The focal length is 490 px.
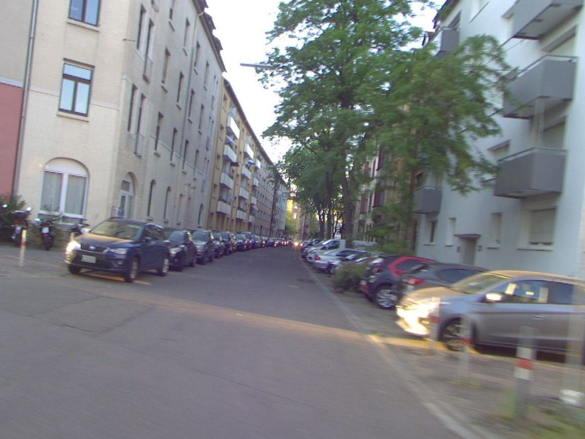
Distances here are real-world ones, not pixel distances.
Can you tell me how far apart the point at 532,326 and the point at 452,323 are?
1.31 m

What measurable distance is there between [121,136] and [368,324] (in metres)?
13.8

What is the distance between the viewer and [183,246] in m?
16.8

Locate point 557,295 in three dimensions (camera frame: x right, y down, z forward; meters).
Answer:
(4.50, 1.26, 8.73)

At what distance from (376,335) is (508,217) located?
12.1 m

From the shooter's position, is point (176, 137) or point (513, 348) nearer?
point (513, 348)

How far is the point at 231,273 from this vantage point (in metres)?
19.9

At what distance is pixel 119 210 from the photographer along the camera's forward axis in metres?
19.6

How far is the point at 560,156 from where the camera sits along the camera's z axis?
15946 millimetres

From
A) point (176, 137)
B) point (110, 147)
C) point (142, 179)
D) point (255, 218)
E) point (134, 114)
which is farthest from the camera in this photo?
point (255, 218)

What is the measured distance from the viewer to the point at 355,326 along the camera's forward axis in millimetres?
10471

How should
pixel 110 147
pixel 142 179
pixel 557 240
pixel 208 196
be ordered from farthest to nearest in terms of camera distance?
pixel 208 196 > pixel 142 179 > pixel 110 147 > pixel 557 240

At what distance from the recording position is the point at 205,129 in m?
39.2

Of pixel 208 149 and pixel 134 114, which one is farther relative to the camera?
pixel 208 149

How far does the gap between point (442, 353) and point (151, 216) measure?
845 inches

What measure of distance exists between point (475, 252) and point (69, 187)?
18.3 metres

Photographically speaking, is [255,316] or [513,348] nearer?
[513,348]

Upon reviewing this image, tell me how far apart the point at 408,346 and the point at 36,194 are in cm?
1543

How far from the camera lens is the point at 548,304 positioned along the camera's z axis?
29.0 feet

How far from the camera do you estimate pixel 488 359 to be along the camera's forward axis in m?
8.21

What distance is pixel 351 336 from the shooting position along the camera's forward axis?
909 centimetres

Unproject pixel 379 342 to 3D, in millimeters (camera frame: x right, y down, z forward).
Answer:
(1539, 2148, 8884)

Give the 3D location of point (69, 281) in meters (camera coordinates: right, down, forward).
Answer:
(-5.22, 1.39, 10.90)
